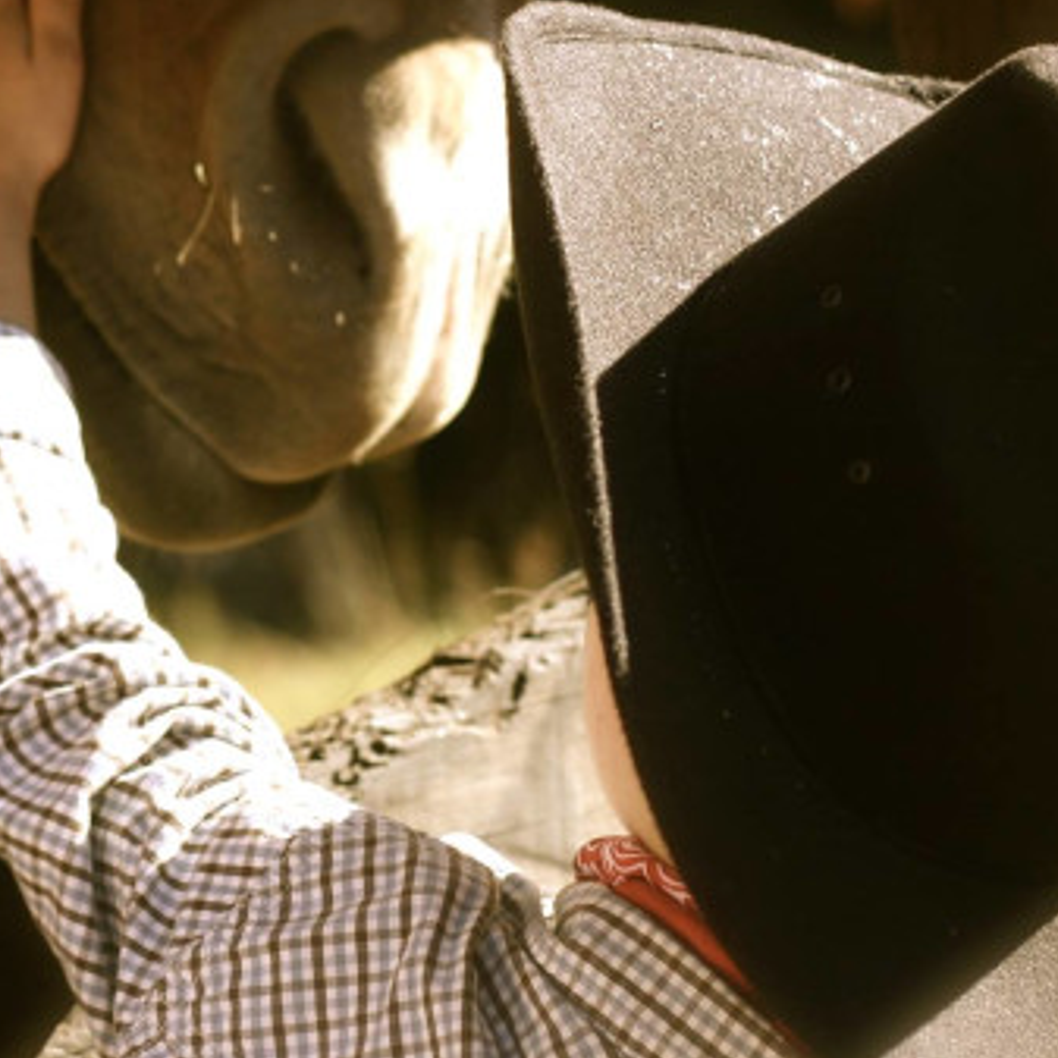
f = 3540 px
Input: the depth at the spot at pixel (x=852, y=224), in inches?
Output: About 32.9 in from the camera.
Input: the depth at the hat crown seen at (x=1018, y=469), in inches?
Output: About 31.2 in from the camera.
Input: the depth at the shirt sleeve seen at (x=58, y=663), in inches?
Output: About 36.9 in from the camera.
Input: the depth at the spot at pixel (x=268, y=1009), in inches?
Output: About 34.7 in from the camera.
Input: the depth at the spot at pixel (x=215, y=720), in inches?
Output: About 37.0 in from the camera.
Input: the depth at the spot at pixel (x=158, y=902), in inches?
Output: About 35.6 in from the camera.
